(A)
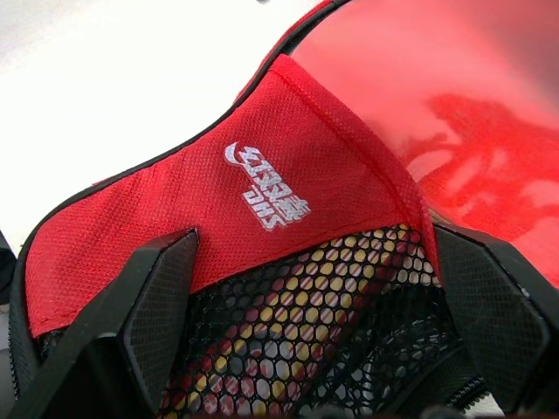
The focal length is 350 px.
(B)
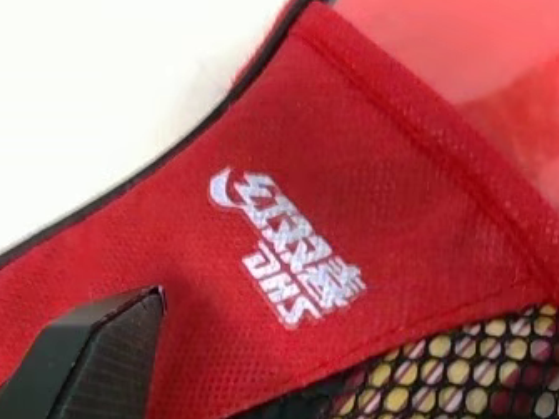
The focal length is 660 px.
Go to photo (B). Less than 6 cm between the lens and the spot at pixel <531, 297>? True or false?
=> false
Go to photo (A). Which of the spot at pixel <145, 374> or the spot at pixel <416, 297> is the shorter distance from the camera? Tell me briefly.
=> The spot at pixel <145, 374>.
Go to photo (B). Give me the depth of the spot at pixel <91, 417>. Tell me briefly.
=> About 7.2 cm from the camera.
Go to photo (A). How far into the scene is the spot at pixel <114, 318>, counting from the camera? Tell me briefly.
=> About 6.1 cm from the camera.
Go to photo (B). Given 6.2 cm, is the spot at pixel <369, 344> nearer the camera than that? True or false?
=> false
